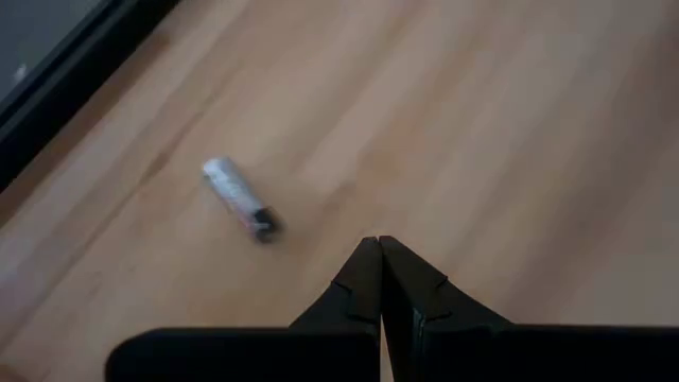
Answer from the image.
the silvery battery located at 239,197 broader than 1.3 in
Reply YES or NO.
NO
